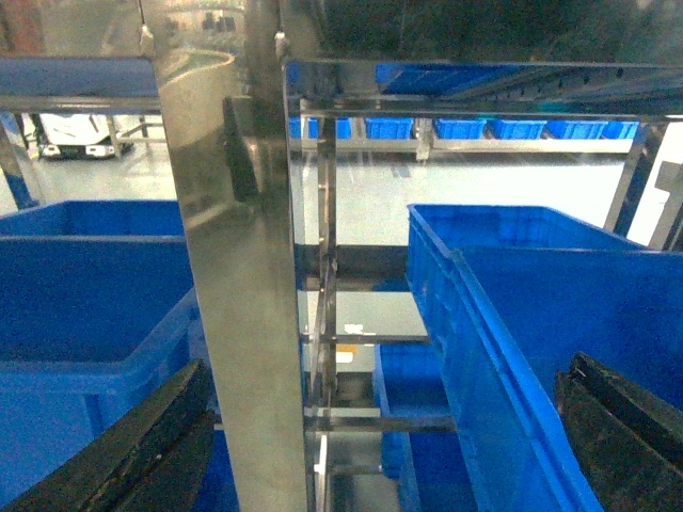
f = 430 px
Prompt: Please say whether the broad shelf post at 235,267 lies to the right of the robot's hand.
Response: No

